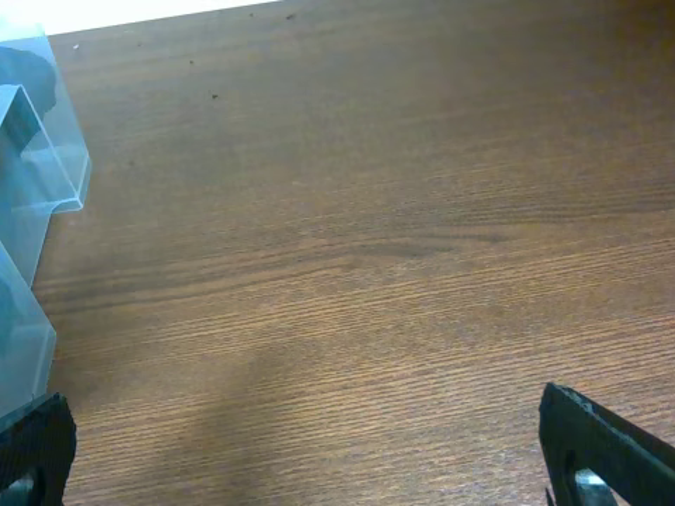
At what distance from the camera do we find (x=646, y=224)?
30.0 centimetres

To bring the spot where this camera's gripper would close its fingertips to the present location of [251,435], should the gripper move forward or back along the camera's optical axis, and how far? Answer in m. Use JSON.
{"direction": "forward", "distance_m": 0.115}

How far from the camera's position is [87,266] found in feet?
0.89

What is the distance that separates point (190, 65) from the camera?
0.44 metres

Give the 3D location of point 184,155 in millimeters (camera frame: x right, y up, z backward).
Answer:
(-119, 76, -345)

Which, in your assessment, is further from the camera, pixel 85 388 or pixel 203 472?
pixel 85 388

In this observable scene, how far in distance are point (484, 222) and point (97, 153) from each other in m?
0.29

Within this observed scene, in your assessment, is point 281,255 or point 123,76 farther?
point 123,76

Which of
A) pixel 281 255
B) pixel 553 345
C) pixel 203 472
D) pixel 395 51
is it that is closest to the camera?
pixel 203 472

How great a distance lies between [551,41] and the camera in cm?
45.8

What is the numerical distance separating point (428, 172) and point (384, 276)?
0.10 metres

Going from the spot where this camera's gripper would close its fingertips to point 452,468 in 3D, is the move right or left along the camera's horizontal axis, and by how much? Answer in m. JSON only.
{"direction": "right", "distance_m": 0.060}

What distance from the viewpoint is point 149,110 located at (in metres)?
0.39

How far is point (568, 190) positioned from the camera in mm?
320

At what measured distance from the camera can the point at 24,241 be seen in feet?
0.83

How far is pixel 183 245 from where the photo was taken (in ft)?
0.93

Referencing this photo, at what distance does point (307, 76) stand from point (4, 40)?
0.835ft

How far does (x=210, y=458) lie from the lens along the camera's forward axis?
0.661 feet

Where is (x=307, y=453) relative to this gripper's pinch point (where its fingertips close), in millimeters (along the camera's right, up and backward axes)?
(-3, -56, -111)

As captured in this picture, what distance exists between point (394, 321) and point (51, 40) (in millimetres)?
508

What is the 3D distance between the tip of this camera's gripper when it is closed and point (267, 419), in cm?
13.0

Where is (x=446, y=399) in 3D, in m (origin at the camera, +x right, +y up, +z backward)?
(0.051, -0.070, -0.223)

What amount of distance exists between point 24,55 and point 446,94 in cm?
31.4

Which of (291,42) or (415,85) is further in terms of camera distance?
(291,42)

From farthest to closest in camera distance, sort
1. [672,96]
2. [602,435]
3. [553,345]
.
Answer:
[672,96] → [553,345] → [602,435]

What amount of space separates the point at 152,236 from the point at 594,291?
0.868ft

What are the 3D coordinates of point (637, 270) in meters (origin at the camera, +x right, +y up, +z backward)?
(0.169, -0.010, -0.276)
